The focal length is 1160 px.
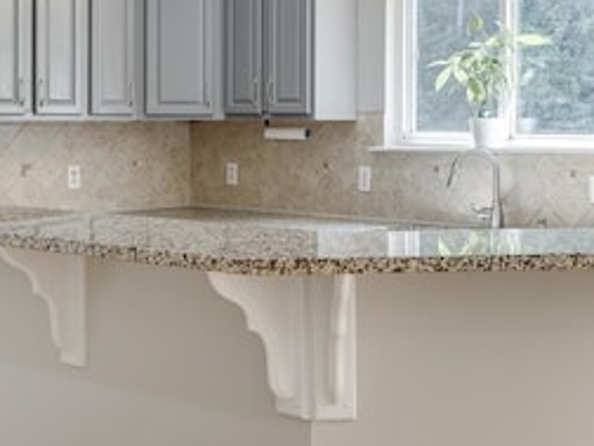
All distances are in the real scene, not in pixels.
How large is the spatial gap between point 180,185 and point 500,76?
6.61ft

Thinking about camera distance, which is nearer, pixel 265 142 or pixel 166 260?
pixel 166 260

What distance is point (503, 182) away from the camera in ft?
15.4

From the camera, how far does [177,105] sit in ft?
17.7

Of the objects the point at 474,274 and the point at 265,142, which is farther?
the point at 265,142

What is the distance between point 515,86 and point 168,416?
8.74 ft

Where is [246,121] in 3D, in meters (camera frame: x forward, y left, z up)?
(5.56, 0.24, 0.49)

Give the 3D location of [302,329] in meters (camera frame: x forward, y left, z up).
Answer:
(2.16, -0.01, -0.19)

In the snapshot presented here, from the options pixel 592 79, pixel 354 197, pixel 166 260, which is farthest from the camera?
pixel 354 197

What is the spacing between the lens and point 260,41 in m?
5.22

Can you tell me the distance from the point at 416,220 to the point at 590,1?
1208mm

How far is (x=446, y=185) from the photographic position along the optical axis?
4907mm

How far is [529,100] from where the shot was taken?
15.4ft

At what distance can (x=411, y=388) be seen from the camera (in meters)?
2.24

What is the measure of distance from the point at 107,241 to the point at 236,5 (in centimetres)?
327

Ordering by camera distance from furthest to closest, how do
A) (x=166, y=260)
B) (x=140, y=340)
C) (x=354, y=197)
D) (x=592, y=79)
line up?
(x=354, y=197) > (x=592, y=79) > (x=140, y=340) > (x=166, y=260)

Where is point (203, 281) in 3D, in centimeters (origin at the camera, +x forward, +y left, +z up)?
(241, 19, -12)

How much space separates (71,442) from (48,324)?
28cm

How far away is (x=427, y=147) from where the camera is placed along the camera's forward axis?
4975mm

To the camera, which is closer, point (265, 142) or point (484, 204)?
point (484, 204)

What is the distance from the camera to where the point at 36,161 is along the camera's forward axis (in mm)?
5396

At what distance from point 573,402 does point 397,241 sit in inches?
19.1

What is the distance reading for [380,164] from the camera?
16.9ft
